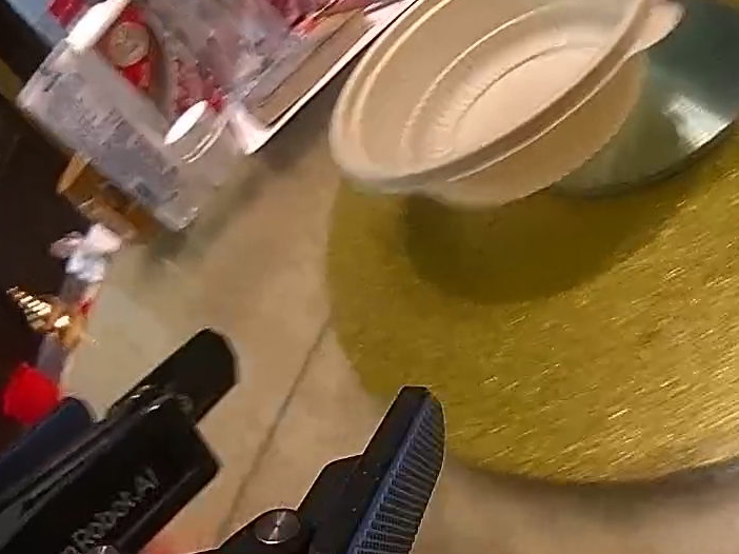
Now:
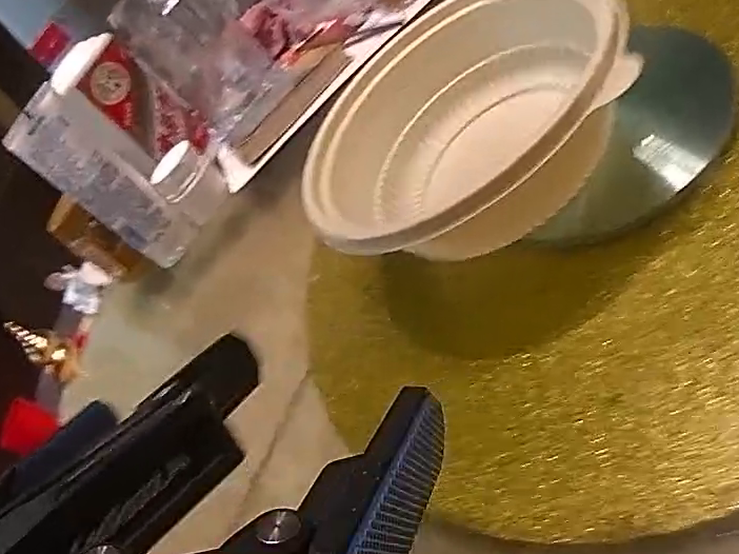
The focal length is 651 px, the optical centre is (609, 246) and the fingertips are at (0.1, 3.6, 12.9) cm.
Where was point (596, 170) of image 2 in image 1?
[625, 123]
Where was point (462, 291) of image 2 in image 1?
[489, 237]
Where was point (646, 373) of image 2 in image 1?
[680, 311]
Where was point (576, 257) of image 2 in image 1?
[605, 204]
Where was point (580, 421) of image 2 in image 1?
[613, 359]
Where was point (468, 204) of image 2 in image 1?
[500, 147]
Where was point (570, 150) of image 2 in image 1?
[601, 100]
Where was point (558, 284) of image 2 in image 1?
[587, 230]
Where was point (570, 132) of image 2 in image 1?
[603, 80]
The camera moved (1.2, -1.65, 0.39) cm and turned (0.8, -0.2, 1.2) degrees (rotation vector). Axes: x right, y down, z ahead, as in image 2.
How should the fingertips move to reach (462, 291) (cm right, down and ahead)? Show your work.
Same point in image 1: (489, 237)
Lens distortion: small
Corrected for the turn = (489, 237) rotated by (-0.8, 0.2, -1.2) degrees = (491, 249)
Disparity in y = 249 - 291 = -42 px
Pixels from centre = 249 - 246 = 3 px
Depth = (focal length · move down - pixels from centre · move ahead) / disparity = (651 · (-1.65) - 3 · 0.39) / (-42) = (-1074.15 - 1.17) / (-42) = -1075.32 / (-42) = 25.6 cm
Right of the camera = (x - centre x) · depth / focal length = (462 - 609) · 25.6 / 651 = -5.8 cm
Down from the camera = (y - centre y) · depth / focal length = (291 - 246) · 25.6 / 651 = 1.8 cm
From the fingertips = (right, down, depth) - fingertips = (-5.8, 1.8, 25.6) - (0.1, 3.6, 12.9) = (-5.9, -1.8, 12.7) cm
Would the fingertips close on that exact spot? no
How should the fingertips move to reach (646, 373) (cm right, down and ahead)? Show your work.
Same point in image 1: (680, 311)
Lens distortion: small
Corrected for the turn = (680, 311) rotated by (-0.8, 0.2, -1.2) degrees = (684, 319)
Disparity in y = 319 - 373 = -54 px
Pixels from centre = 319 - 246 = 73 px
Depth = (focal length · move down - pixels from centre · move ahead) / disparity = (651 · (-1.65) - 73 · 0.39) / (-54) = (-1074.15 - 28.47) / (-54) = -1102.62 / (-54) = 20.4 cm
Right of the camera = (x - centre x) · depth / focal length = (646 - 609) · 20.4 / 651 = 1.2 cm
Down from the camera = (y - centre y) · depth / focal length = (373 - 246) · 20.4 / 651 = 4.0 cm
From the fingertips = (right, down, depth) - fingertips = (1.2, 4.0, 20.4) - (0.1, 3.6, 12.9) = (1.1, 0.4, 7.5) cm
Would the fingertips close on that exact spot? no
